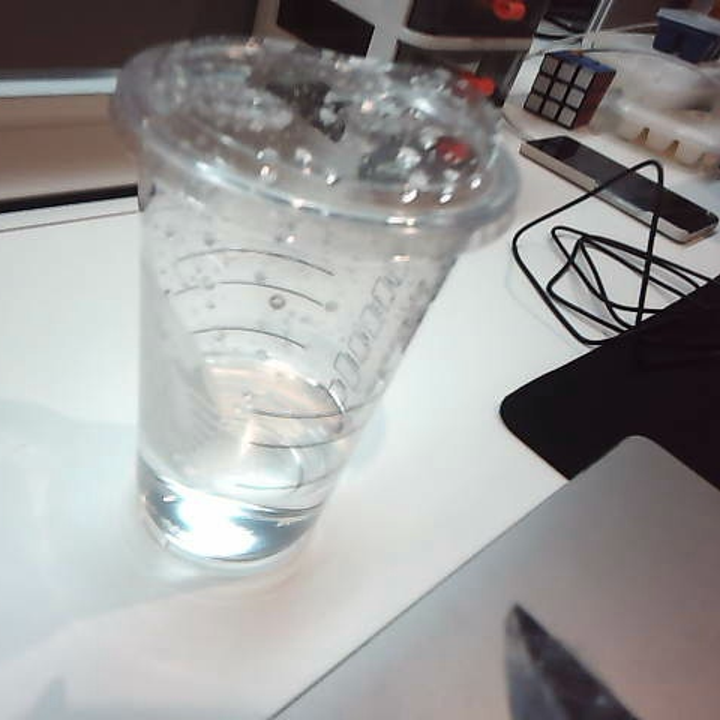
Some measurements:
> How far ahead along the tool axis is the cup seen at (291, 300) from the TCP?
0.071 m
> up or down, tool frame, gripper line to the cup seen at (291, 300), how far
up by 0.019 m
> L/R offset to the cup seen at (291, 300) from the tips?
right by 0.006 m
